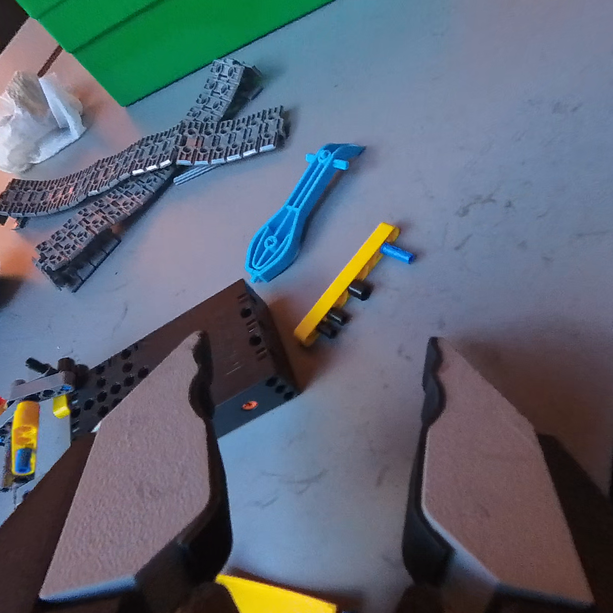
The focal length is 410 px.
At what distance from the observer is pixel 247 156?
288 mm

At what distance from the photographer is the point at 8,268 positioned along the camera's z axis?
0.342m

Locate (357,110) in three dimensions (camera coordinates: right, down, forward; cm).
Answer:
(3.1, -11.3, 26.7)

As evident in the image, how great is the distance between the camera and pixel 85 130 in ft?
1.344

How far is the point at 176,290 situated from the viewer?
0.247 meters

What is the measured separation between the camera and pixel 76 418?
0.190 meters

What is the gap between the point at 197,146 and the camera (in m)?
0.297

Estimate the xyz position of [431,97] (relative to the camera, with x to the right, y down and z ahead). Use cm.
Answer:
(7.0, -11.2, 24.6)

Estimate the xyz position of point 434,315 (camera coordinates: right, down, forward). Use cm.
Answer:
(5.5, 0.5, 17.3)

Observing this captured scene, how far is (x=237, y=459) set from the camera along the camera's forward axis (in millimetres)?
172

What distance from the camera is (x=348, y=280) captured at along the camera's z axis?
0.626 feet

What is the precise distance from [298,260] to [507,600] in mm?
184

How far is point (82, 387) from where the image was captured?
0.198m

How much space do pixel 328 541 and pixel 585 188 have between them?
17.9cm
